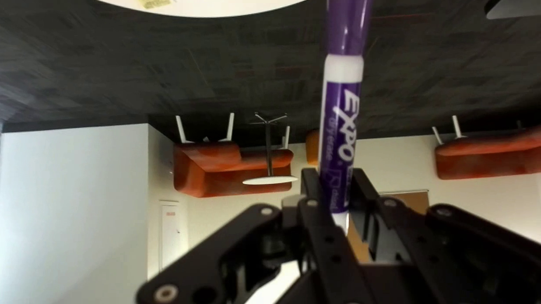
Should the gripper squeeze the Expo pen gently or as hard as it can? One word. Gently
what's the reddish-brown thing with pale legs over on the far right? A sofa or padded seat
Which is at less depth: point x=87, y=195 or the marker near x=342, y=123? The marker near x=342, y=123.
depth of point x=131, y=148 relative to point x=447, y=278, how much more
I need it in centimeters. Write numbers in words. Three hundred thirty centimetres.
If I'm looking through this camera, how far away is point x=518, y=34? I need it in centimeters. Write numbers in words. Two hundred twenty-four centimetres.
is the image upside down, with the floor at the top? Yes, it's upside down
